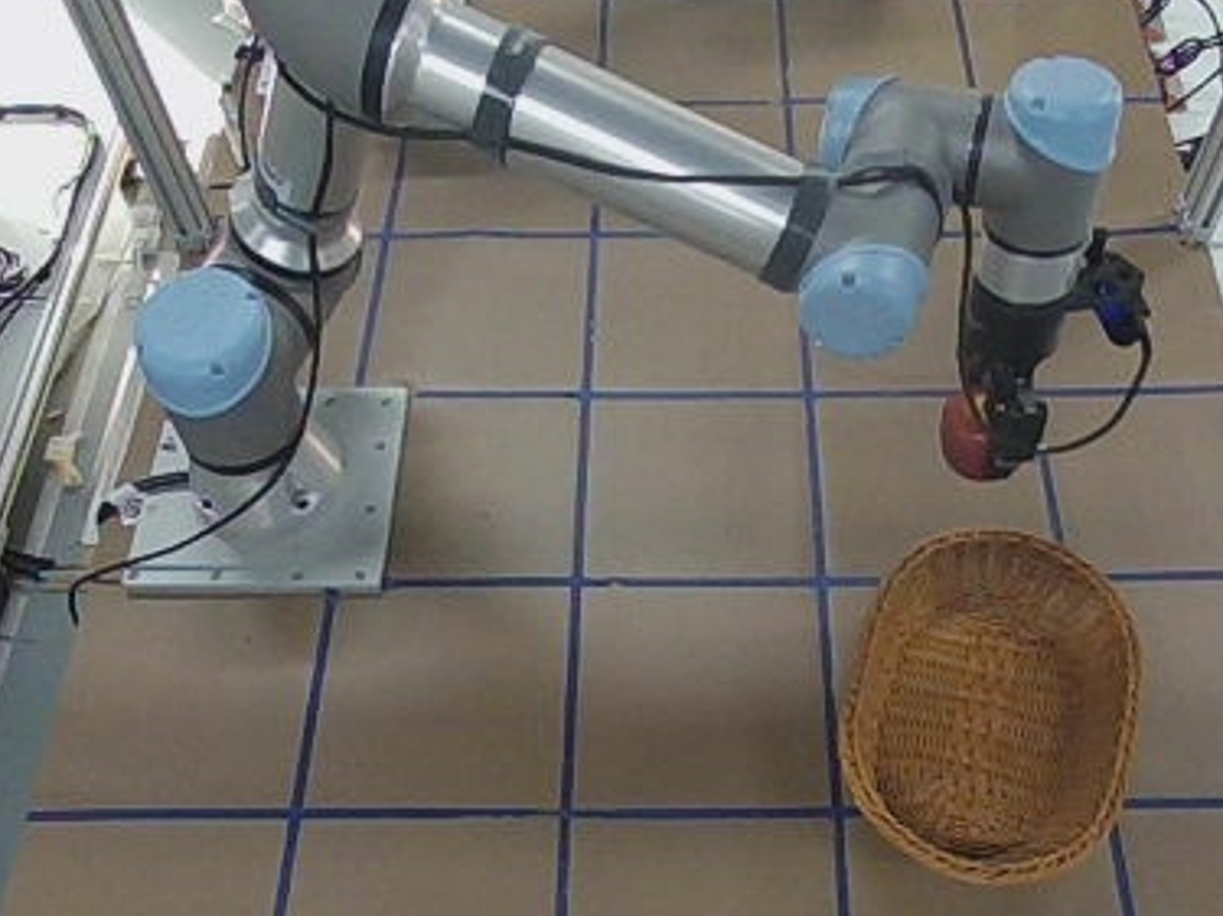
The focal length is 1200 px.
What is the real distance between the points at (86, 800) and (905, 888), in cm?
72.4
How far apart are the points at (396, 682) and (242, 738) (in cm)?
14.5
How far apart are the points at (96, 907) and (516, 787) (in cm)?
36.7
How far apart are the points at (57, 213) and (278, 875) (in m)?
1.931
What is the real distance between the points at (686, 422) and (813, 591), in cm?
24.6
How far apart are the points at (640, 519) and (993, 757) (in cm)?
42.0
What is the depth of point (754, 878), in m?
1.035
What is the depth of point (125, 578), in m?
1.178
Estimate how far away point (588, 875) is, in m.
1.035
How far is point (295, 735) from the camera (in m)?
1.105
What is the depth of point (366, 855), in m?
1.047
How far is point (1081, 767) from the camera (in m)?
1.043
